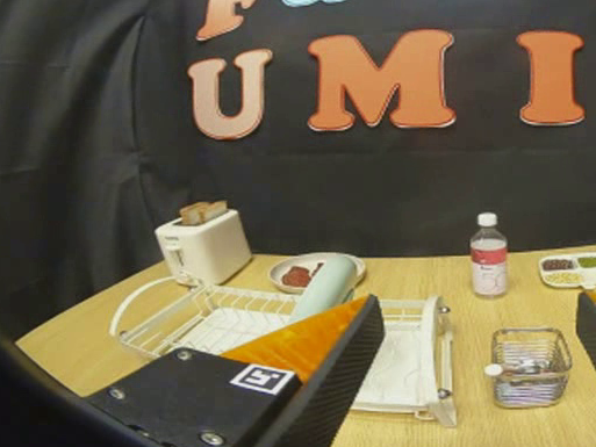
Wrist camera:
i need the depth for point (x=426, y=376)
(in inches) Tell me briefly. Relative to the camera, point (x=426, y=376) sits at a depth of 13.4 in.
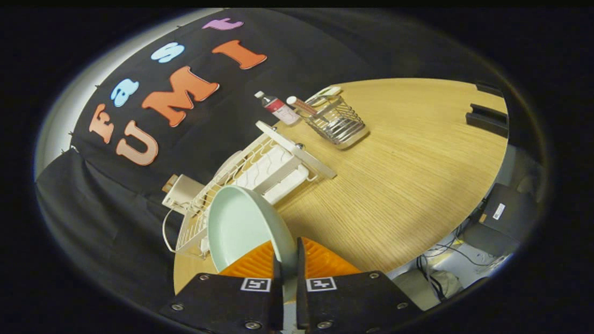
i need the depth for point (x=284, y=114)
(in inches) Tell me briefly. Relative to the camera, point (x=284, y=114) sits at a depth of 22.6 in.
